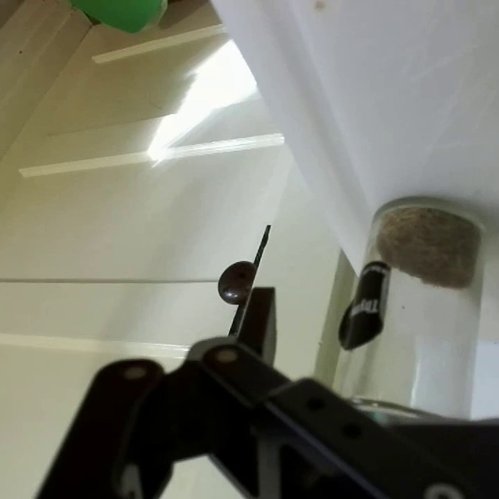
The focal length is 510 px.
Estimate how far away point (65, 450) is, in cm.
8.6
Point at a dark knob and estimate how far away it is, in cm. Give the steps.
Pixel: (235, 281)
Edge pixels: (228, 303), (242, 261)
Apparent span = √((242 − 228)² + (303 − 261)²) = 44 px
Physical span ≈ 5.4 cm
Depth = focal length × physical span / apparent span = 510 × 5.4 / 44 = 62.6 cm
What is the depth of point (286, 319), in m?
0.482
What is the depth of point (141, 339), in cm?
71.3
